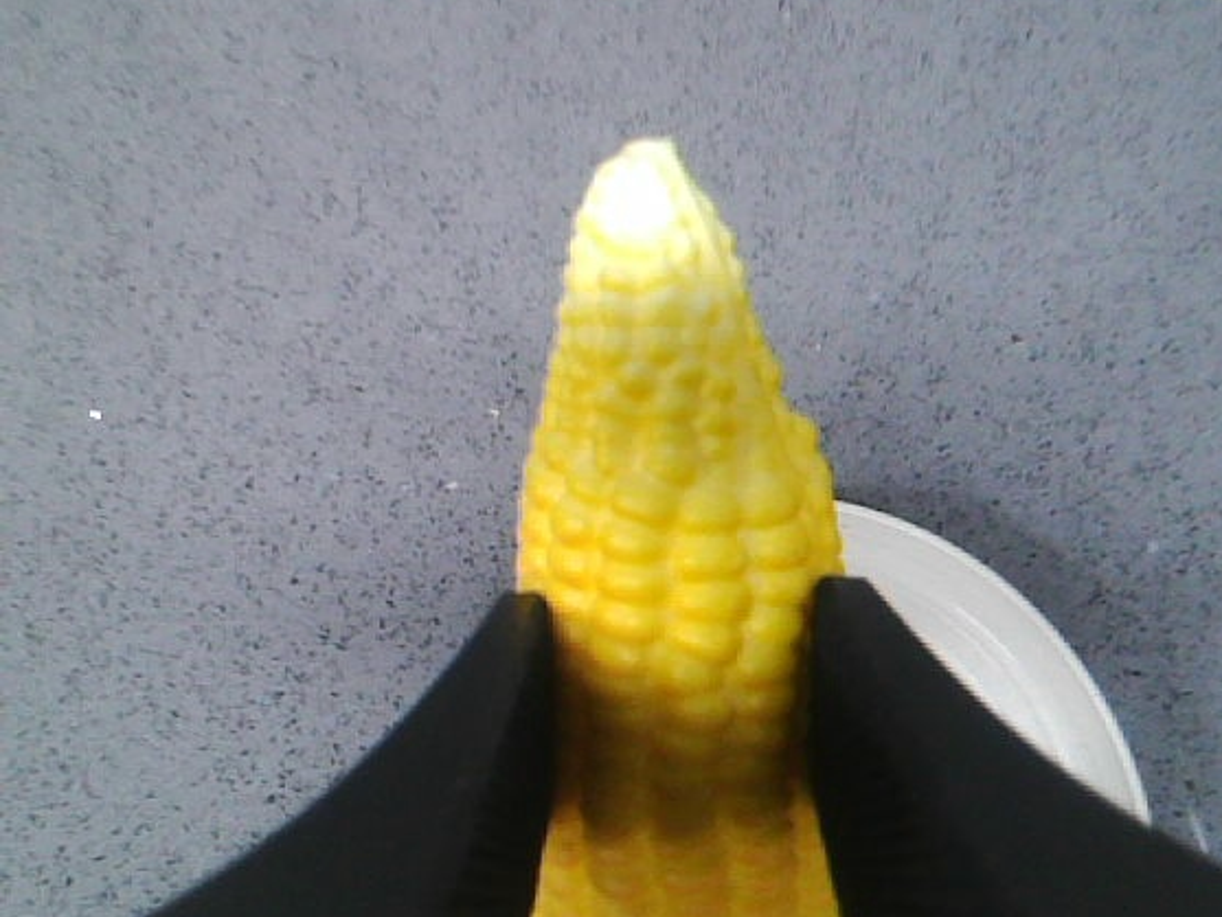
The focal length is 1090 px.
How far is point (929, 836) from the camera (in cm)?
7.5
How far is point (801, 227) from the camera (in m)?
0.389
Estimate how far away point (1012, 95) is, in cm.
40.4
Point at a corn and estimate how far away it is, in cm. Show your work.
Pixel: (681, 521)
Endpoints: (520, 552), (838, 547)
Span in the image = sqrt((838 - 520)^2 + (552 - 547)^2) = 318 px
Actual span ≈ 3.4 cm
Distance from the camera = focal length * actual span / span in the image = 1090 * 3.4 / 318 = 11.7 cm
